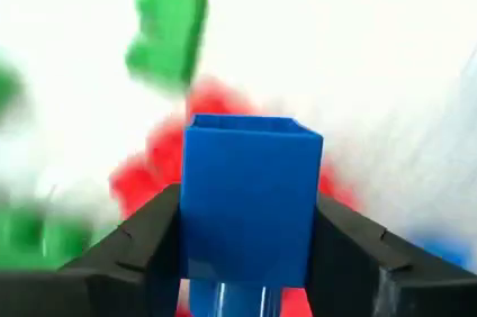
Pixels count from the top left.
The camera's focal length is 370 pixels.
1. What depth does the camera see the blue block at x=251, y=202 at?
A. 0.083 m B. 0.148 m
A. 0.083 m
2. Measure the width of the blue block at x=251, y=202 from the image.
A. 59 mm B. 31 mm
B. 31 mm
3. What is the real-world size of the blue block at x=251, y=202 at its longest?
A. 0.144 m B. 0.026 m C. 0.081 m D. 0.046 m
D. 0.046 m
